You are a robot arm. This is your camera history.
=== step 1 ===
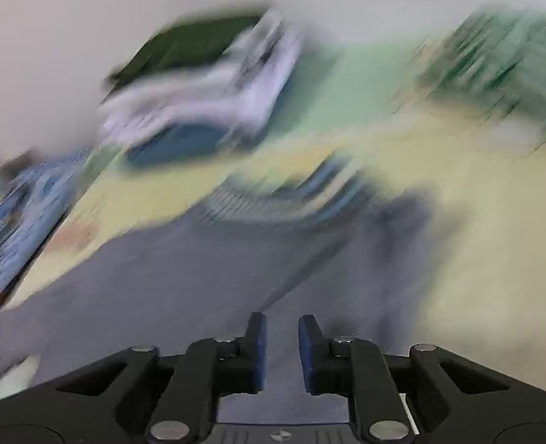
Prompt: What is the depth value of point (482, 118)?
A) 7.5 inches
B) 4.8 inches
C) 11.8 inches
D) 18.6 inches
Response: C)

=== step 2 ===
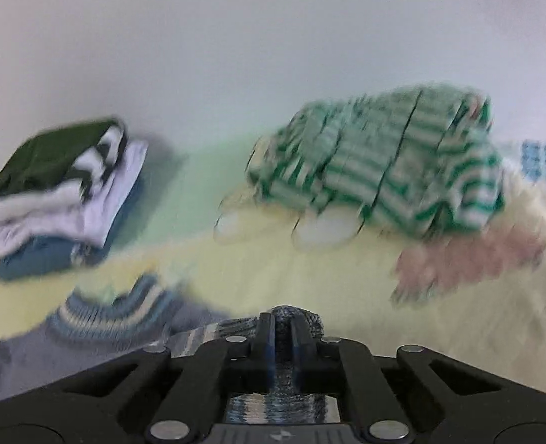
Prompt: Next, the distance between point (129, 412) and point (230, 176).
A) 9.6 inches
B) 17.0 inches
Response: B)

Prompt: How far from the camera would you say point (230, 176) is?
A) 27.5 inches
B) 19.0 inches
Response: B)

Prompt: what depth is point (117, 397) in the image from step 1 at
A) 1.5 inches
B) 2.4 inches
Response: B)

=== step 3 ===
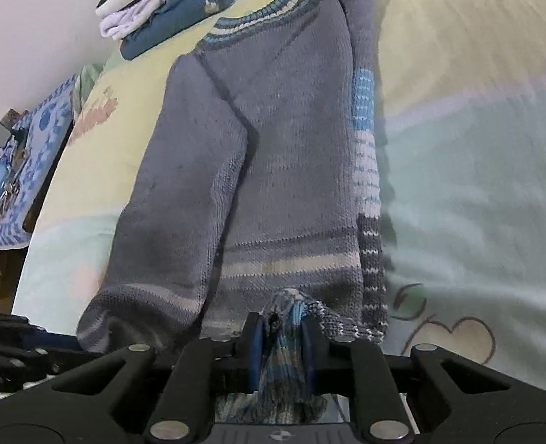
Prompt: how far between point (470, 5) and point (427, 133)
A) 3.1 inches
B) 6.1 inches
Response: B)

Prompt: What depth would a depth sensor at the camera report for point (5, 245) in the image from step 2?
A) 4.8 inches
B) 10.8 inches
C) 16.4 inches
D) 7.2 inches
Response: C)

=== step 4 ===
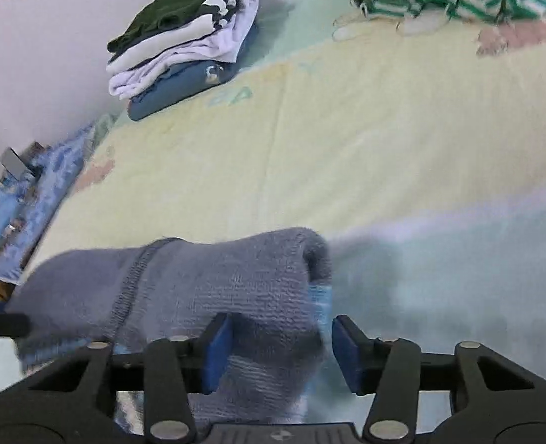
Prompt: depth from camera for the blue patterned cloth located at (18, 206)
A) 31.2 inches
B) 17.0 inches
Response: A)

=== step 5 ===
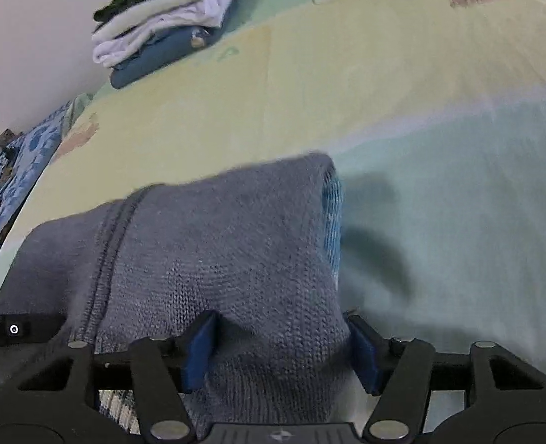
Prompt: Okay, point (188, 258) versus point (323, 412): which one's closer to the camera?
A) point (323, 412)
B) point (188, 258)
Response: A)

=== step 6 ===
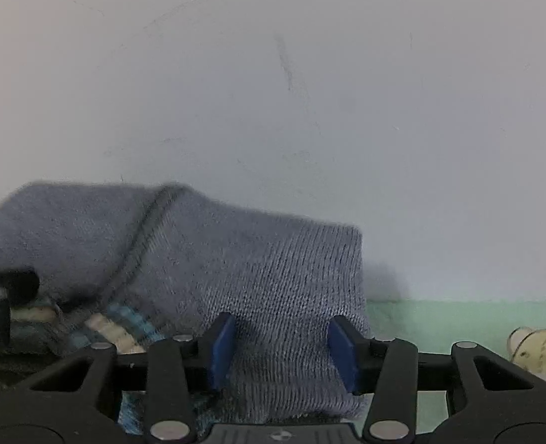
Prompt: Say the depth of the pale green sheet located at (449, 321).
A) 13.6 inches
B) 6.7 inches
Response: A)

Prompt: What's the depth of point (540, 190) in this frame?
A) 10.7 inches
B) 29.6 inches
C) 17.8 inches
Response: A)

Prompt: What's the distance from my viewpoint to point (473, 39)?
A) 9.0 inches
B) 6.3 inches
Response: A)

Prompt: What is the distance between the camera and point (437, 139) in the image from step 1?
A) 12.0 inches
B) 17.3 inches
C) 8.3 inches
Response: A)

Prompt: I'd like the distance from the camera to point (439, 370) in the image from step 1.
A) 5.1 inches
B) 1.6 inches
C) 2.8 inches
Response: C)

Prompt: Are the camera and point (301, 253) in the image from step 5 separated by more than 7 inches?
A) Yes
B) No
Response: B)

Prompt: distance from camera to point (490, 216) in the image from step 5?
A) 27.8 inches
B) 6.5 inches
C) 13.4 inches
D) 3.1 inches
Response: B)

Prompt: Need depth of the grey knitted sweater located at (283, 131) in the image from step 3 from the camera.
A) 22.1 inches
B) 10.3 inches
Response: B)

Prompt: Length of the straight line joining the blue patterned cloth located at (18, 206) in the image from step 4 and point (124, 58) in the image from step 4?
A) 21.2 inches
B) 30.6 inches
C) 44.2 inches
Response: A)

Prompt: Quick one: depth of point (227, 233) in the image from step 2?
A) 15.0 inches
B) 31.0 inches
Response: A)

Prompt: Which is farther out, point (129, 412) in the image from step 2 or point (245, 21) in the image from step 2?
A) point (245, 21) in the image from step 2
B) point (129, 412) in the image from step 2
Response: A)

